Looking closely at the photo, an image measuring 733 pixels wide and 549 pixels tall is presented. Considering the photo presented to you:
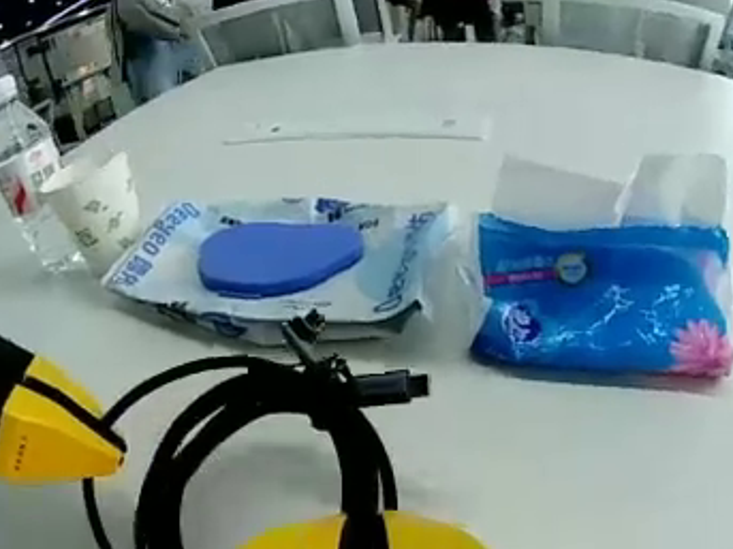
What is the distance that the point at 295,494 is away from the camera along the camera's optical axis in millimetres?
167

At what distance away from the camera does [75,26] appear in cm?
370.3

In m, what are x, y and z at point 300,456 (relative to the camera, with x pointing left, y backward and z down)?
(0.028, -0.181, 0.078)

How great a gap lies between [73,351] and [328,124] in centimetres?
37.2

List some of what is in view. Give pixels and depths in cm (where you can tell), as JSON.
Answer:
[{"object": "cable", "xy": [253, 456]}, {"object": "white paper cup", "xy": [99, 206], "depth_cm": 28.5}, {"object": "red label", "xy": [24, 167], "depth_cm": 27.8}]

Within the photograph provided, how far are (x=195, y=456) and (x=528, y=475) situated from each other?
0.427 feet

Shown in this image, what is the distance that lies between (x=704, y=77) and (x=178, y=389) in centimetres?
104.5

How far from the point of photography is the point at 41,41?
3.631 metres

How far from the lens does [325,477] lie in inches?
6.76

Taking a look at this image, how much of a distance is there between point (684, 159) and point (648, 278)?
0.062 m

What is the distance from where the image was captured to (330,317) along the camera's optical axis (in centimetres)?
22.3

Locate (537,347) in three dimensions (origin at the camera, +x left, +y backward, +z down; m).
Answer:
(-0.078, -0.193, 0.032)

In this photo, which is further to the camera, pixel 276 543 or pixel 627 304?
pixel 627 304

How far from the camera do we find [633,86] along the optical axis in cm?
58.4

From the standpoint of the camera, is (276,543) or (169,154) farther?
(169,154)

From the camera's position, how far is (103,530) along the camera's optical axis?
0.488 ft

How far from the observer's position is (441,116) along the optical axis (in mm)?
490
